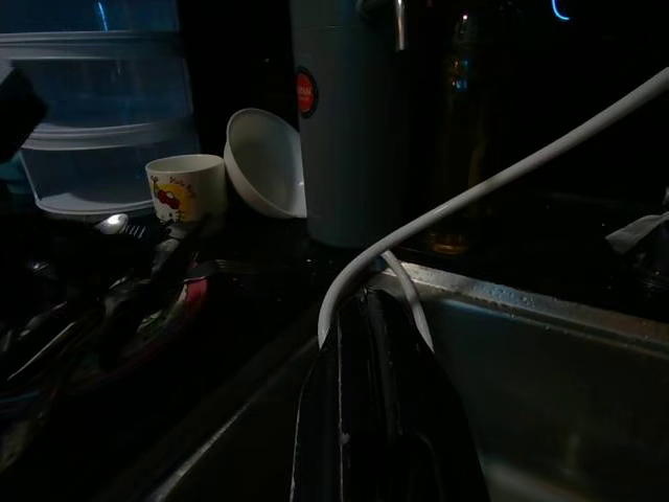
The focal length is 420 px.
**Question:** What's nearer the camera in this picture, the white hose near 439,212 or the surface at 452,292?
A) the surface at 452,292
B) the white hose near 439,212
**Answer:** B

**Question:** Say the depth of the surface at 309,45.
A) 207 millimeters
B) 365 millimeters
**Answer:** B

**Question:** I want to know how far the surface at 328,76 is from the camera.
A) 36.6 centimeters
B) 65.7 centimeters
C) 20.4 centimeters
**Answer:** A

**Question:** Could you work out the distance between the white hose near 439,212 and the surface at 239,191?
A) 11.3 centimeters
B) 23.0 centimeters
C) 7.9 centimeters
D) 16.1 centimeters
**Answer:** B

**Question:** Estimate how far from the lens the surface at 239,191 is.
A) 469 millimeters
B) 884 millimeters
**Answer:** A

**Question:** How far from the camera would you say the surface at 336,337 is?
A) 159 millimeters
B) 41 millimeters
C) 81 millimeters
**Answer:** C

